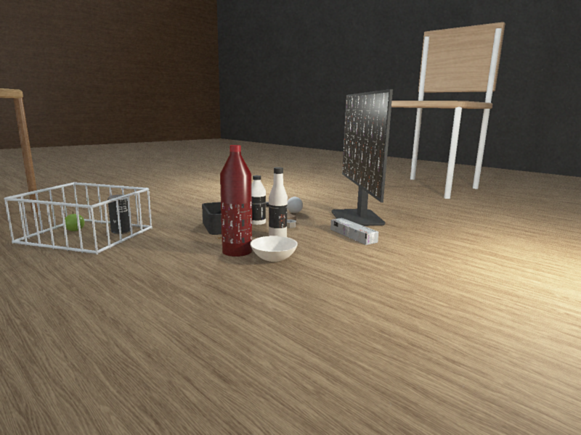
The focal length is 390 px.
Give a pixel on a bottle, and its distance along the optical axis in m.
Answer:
(277,206), 1.241 m

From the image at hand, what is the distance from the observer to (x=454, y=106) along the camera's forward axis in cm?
181.8

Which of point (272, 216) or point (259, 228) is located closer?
point (272, 216)

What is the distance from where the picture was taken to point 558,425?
53.8cm

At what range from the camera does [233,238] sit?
43.71 inches

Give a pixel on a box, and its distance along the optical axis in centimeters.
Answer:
(354, 231), 128.1 centimeters

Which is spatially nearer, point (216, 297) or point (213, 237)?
point (216, 297)

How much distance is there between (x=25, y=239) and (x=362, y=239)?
102.8 cm

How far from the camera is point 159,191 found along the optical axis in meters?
1.975

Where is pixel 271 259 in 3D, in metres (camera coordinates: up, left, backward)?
(-0.114, 0.052, -1.069)

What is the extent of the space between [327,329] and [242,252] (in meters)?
0.437

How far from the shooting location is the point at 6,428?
517 millimetres

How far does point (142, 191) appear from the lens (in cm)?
129.7

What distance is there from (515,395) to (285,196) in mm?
816

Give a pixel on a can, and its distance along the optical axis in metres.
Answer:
[123,215], 1.287 metres

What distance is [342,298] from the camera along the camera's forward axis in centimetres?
88.9

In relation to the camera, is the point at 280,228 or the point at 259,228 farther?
the point at 259,228

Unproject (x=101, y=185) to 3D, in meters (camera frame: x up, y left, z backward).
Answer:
(0.113, 0.660, -1.372)

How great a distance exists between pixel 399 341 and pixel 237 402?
0.323 meters

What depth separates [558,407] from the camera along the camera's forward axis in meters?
0.571
